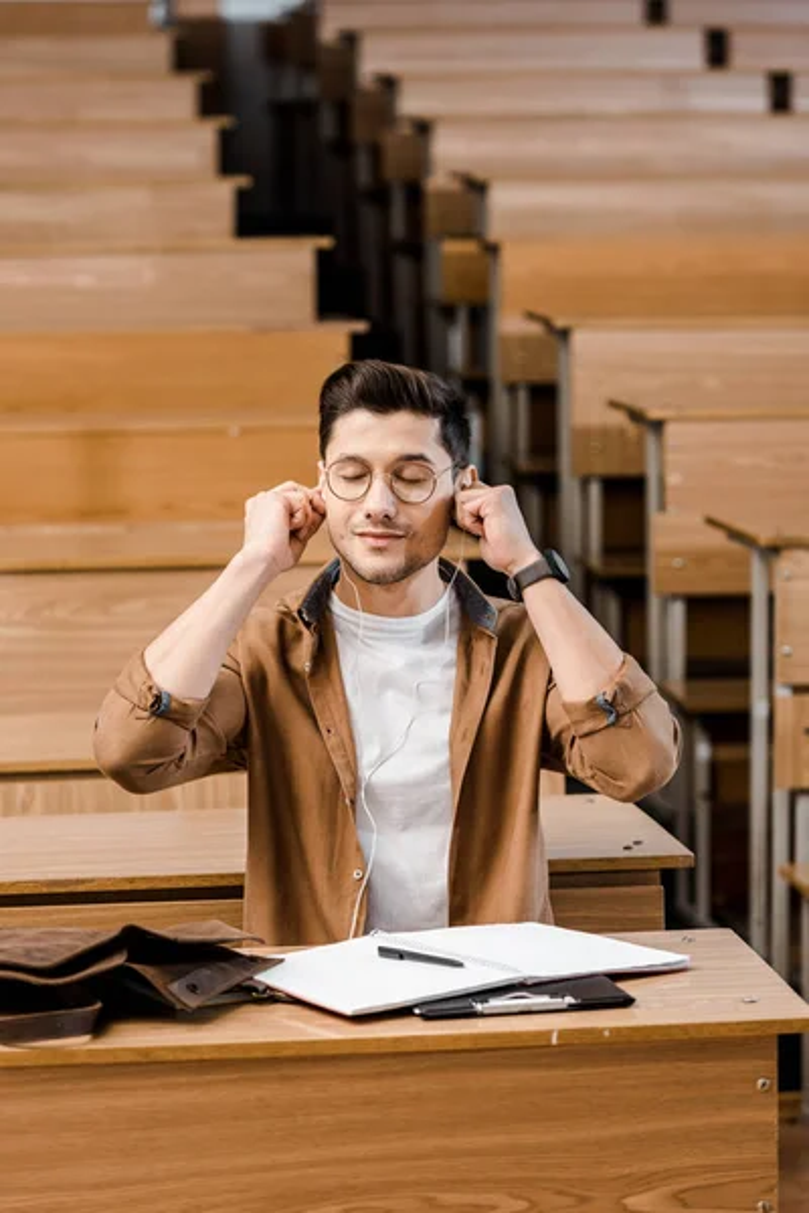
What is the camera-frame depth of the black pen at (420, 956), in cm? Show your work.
Opposite edges: (377, 950), (463, 962)
True span parallel to the image plane ≈ 8.3 cm
Apparent span = √((463 - 377)² + (962 - 950)²) = 87 px
Focal length ≈ 3220 px
Distance = focal length × true span / apparent span = 3220 × 8.3 / 87 = 307.2 cm
